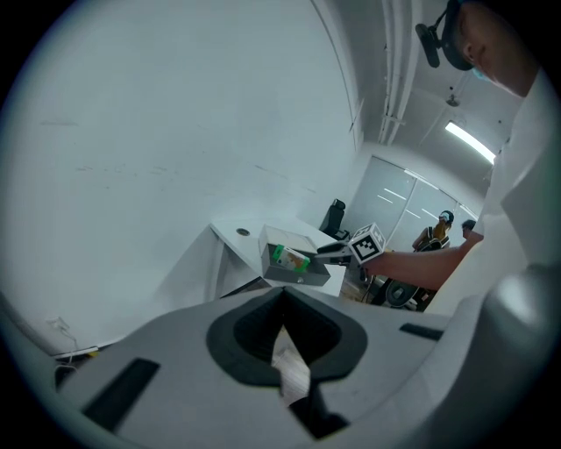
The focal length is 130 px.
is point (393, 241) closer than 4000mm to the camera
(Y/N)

Y

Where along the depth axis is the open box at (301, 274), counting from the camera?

402mm

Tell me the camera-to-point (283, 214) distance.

1053mm

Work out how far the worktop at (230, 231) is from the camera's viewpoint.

561mm

